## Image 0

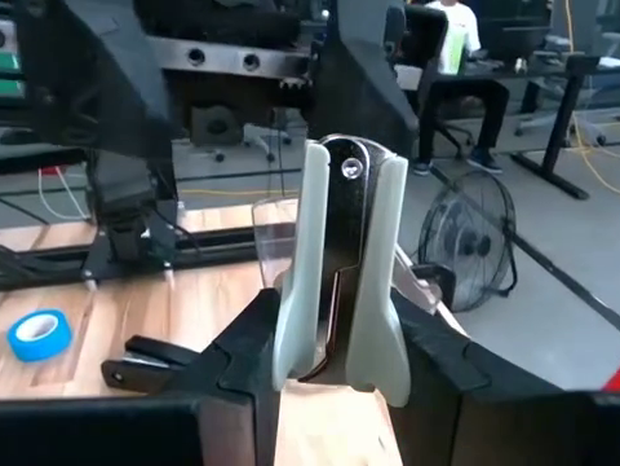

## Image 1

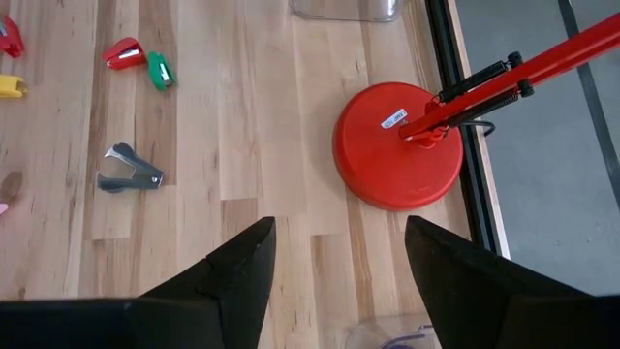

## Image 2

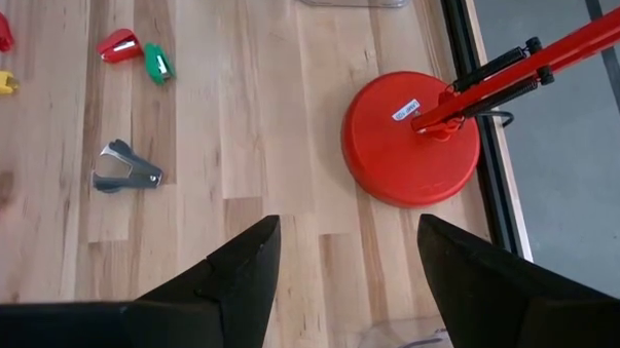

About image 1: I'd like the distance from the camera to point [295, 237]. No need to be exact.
about 1ft
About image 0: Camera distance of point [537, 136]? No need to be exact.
about 14ft
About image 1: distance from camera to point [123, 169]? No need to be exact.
about 1ft
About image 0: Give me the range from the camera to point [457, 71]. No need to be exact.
about 8ft
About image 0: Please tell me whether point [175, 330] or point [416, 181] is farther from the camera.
point [416, 181]
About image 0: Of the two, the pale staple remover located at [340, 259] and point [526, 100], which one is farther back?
point [526, 100]
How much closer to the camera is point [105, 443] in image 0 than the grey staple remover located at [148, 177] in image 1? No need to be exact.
1ft
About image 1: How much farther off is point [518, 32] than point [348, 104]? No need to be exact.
about 4ft
